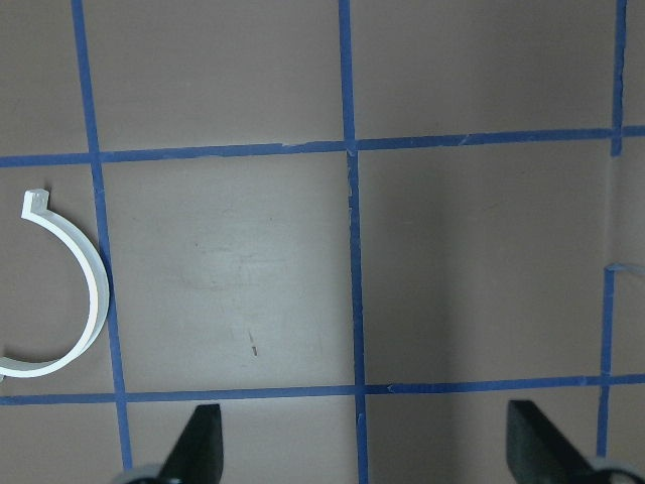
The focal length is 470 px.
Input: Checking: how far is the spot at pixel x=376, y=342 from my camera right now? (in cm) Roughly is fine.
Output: Roughly 46 centimeters.
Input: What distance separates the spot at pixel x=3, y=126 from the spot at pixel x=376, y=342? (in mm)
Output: About 407 millimeters apart.
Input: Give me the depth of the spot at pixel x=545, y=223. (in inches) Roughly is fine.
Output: 17 inches, roughly.
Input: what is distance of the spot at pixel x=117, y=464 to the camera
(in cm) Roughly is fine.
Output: Roughly 48 centimeters from the viewpoint.
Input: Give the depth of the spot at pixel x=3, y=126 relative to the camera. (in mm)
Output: Roughly 434 millimeters.
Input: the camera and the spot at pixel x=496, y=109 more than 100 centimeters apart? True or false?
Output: False
